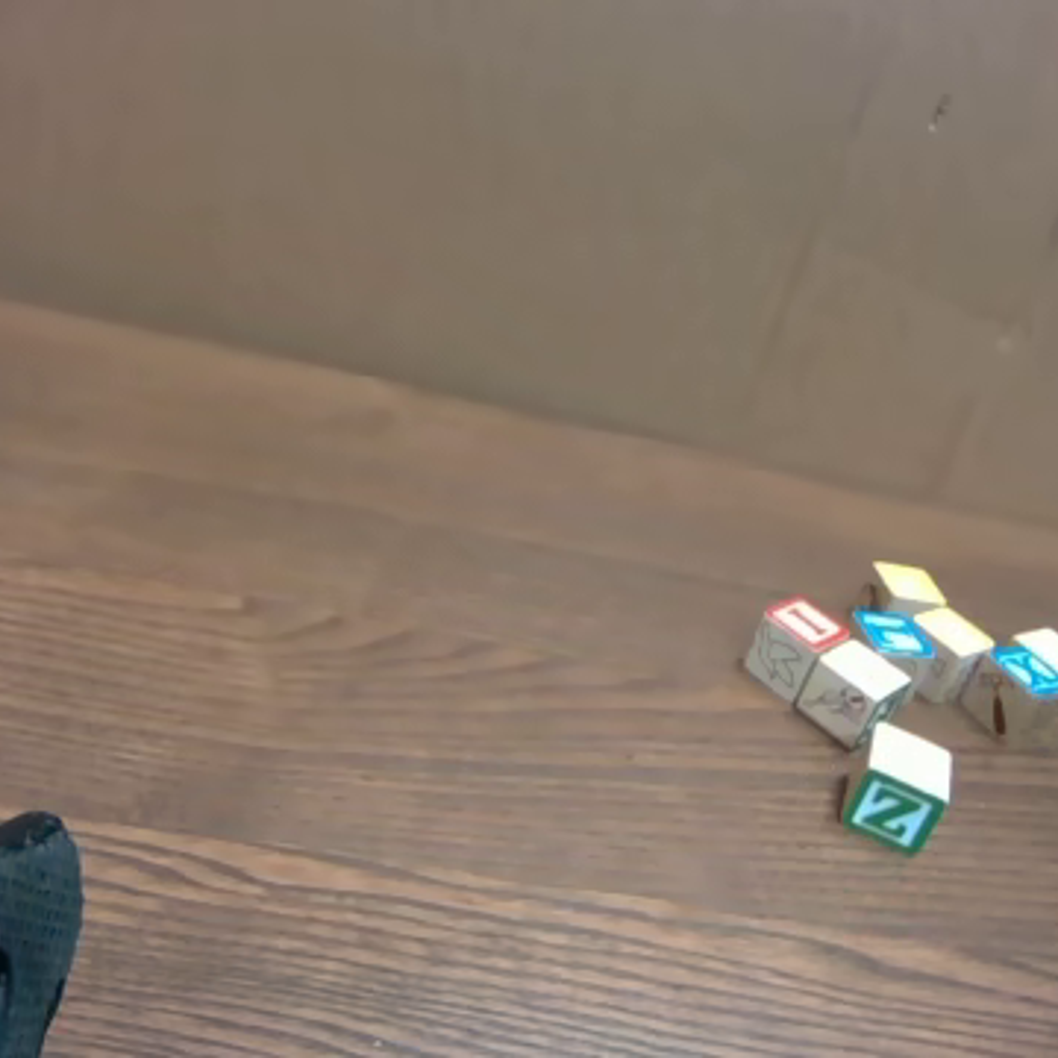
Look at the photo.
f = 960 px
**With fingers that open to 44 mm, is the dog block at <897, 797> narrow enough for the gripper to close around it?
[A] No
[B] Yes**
B

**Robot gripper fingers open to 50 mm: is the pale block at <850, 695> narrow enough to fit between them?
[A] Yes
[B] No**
A

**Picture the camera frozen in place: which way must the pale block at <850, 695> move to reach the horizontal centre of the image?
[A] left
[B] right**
A

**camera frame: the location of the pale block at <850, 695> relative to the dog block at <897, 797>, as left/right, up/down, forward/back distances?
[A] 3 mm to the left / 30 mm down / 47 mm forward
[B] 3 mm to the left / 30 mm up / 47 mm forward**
B

